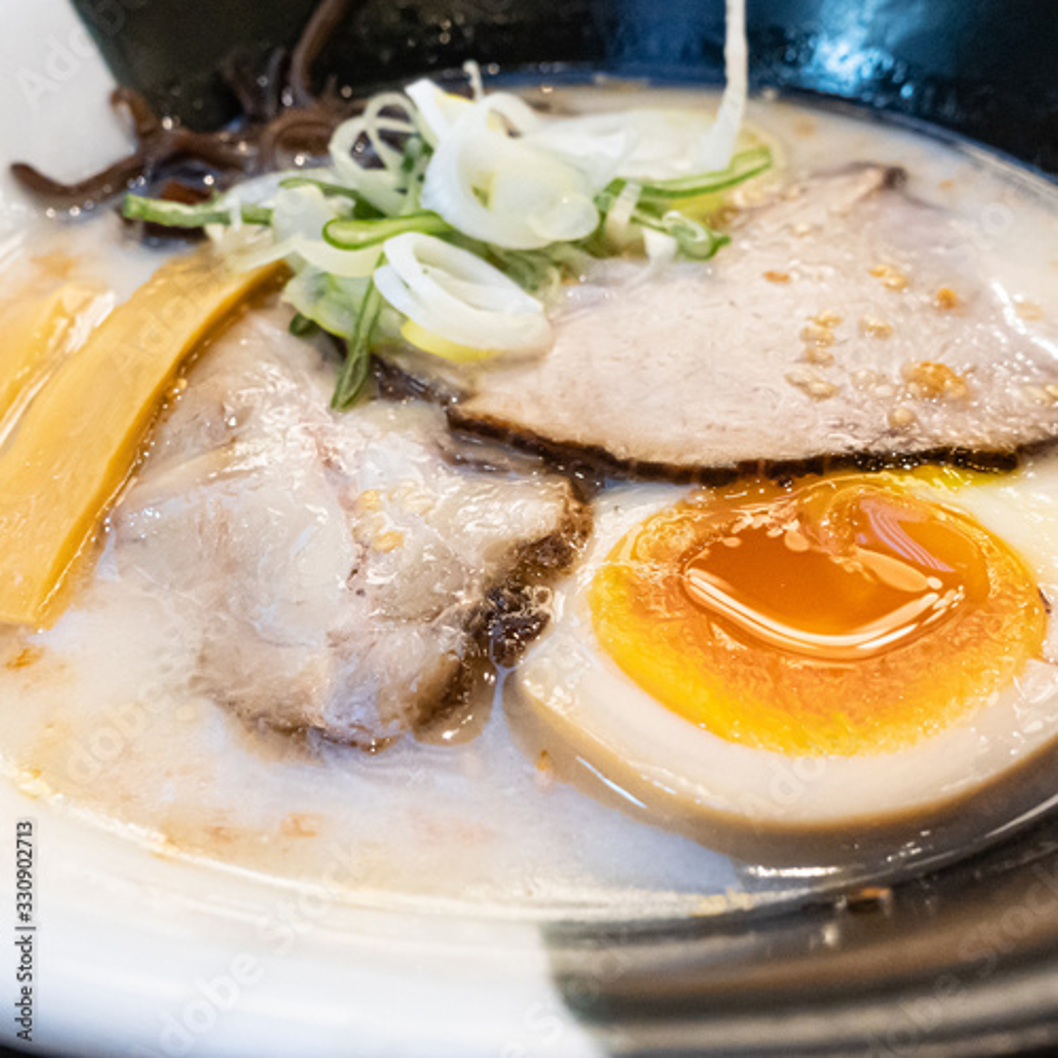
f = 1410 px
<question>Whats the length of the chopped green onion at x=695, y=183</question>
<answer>0.02 m.</answer>
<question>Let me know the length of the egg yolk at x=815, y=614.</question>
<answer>0.04 m.</answer>
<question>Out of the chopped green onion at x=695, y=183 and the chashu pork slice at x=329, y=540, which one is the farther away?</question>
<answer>The chopped green onion.</answer>
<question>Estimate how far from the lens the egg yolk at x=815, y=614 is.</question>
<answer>0.11 m.</answer>
